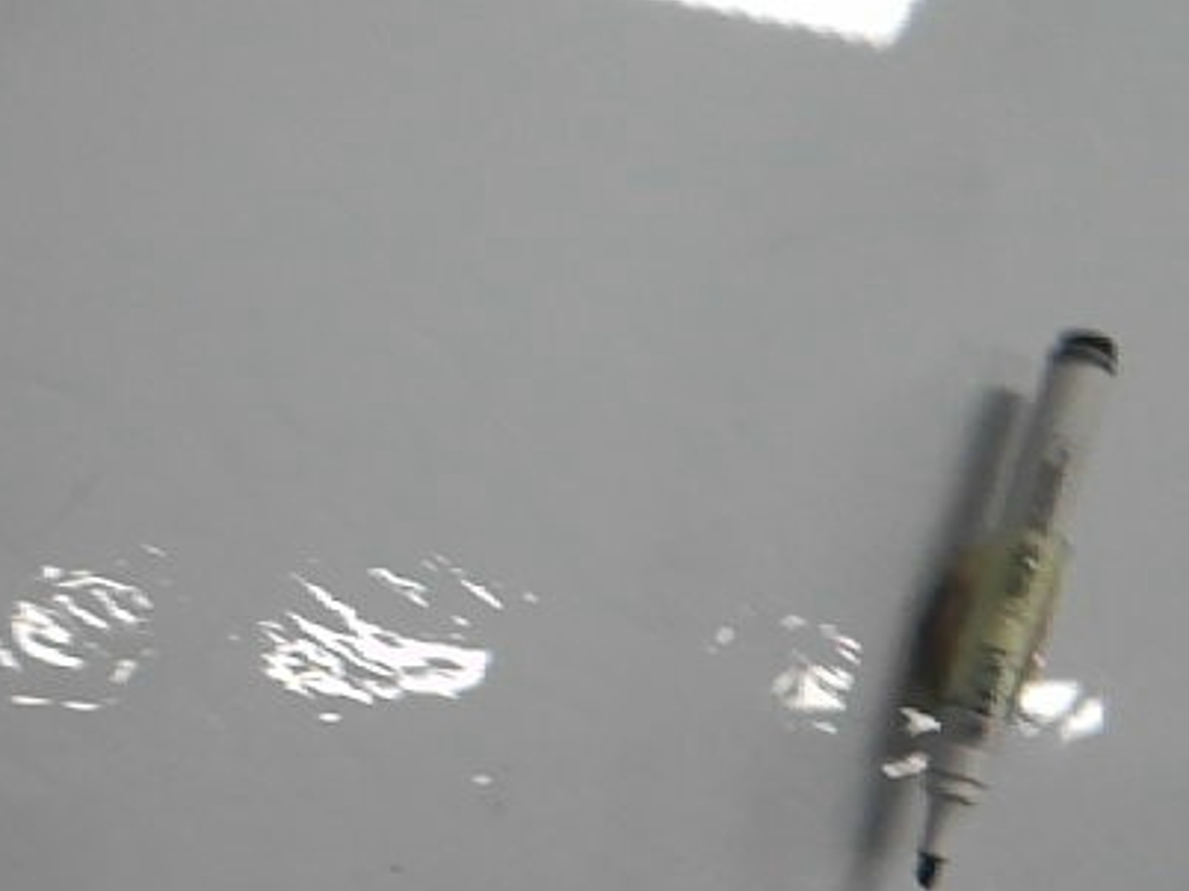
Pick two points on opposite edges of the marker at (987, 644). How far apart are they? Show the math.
Physical size ≈ 13.2 cm
Edge pixels: (919, 884), (1077, 332)
Apparent size = √((1077 - 919)² + (884 - 332)²) = 574 px
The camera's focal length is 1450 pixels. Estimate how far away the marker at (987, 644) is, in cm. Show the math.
Distance = focal length × physical size / apparent size = 1450 × 13.2 / 574 = 33.3 cm
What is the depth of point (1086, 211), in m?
0.350
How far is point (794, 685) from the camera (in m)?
0.328
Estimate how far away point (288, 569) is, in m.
0.289
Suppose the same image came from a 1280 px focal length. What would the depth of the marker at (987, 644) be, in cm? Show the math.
Distance = focal length × physical size / apparent size = 1280 × 13.2 / 574 = 29.4 cm
